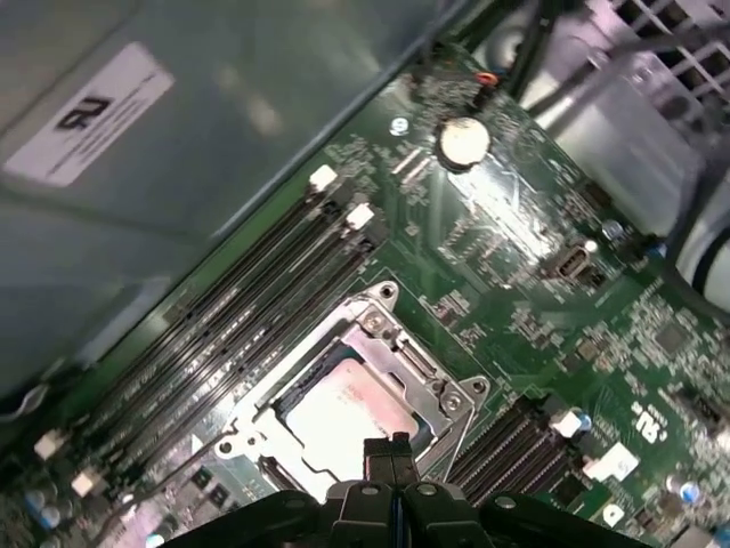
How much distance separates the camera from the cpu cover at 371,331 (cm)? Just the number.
18.5
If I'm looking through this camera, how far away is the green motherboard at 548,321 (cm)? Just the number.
19.2
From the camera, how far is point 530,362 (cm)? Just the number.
19.2
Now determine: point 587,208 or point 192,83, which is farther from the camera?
point 587,208
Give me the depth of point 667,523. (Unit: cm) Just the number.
19.3
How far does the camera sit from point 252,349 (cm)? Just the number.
18.8
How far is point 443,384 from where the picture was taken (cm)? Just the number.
18.8
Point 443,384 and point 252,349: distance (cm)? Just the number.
8.0
